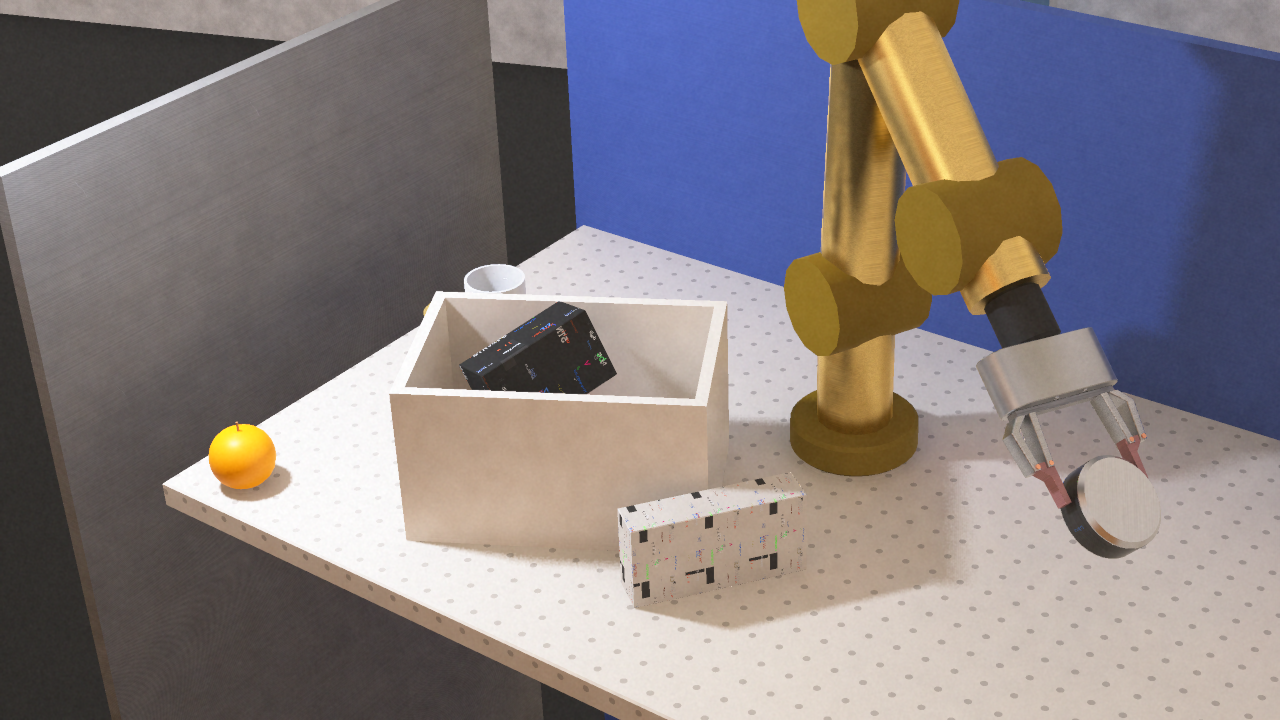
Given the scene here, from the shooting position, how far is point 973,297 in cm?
171.9

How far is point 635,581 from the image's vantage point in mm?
1806

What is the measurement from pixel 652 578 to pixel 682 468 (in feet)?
0.355

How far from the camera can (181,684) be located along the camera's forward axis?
7.771ft

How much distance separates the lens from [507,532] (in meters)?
1.906

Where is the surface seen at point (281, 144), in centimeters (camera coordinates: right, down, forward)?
(-41.1, -24.7, 224.7)

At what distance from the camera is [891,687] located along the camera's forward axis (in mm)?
1712

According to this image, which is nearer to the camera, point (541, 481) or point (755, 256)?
point (541, 481)

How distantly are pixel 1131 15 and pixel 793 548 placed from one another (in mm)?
3333

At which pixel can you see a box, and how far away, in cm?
[543,356], 190.1 cm

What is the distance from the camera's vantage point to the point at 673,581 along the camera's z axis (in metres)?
1.819

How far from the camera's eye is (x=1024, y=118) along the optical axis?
6.705ft

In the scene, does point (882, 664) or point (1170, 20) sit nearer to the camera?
point (882, 664)

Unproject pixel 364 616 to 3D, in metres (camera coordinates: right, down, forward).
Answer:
(-0.369, 0.344, 2.624)

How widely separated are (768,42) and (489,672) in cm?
114.3

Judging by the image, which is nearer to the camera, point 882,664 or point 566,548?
point 882,664

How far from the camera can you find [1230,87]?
1889 mm

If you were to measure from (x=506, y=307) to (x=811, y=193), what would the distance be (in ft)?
1.470
